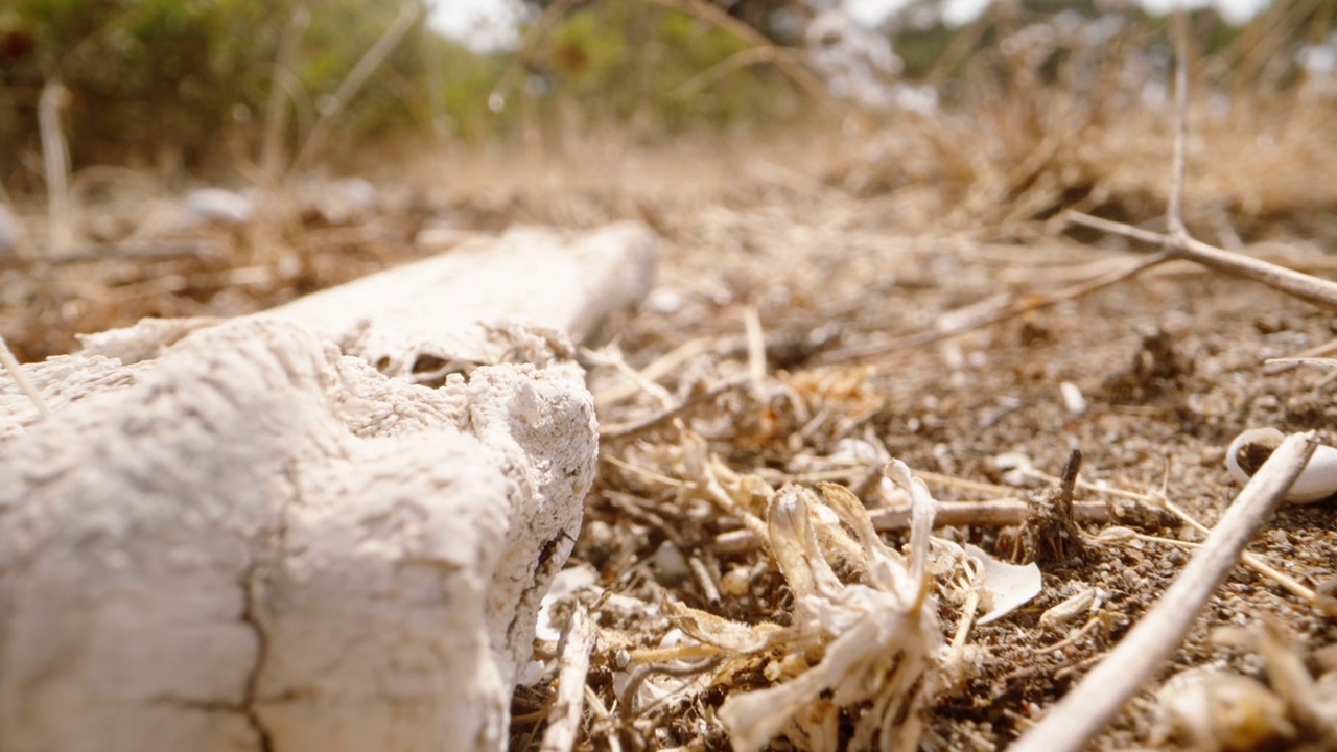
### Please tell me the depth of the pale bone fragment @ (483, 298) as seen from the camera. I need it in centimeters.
24.3 cm

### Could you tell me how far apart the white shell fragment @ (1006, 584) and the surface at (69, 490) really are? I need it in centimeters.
13.4 cm

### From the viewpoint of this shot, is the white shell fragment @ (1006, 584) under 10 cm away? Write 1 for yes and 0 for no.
0

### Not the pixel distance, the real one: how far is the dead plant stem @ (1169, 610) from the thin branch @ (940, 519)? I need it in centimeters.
5.8 cm

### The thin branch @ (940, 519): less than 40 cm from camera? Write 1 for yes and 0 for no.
1

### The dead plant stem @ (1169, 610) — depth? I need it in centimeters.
10.7 cm

